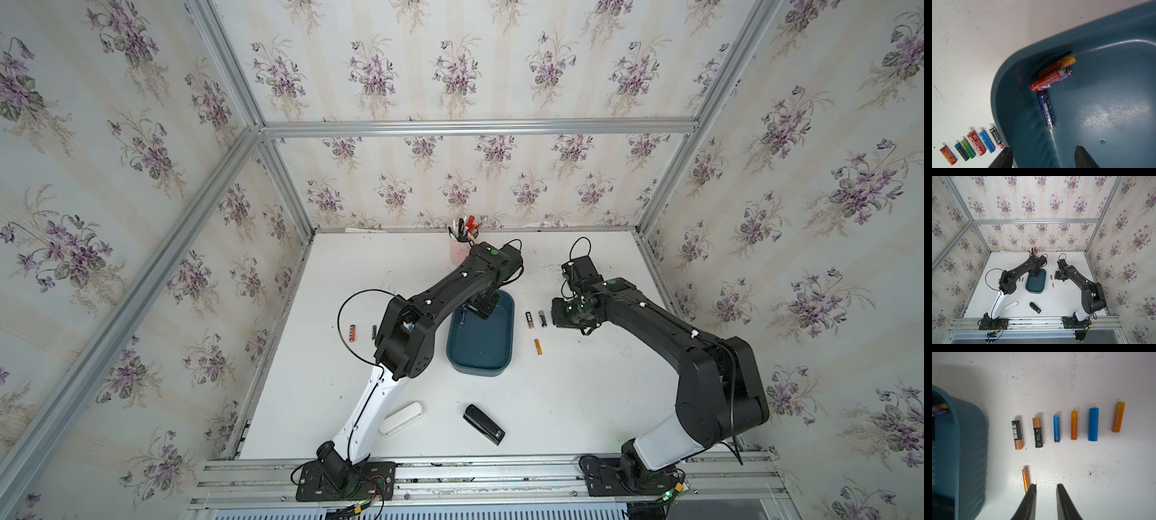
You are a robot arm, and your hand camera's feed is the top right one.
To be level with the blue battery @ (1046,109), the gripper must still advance 5.6 cm.
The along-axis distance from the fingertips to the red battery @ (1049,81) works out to 5.4 cm.
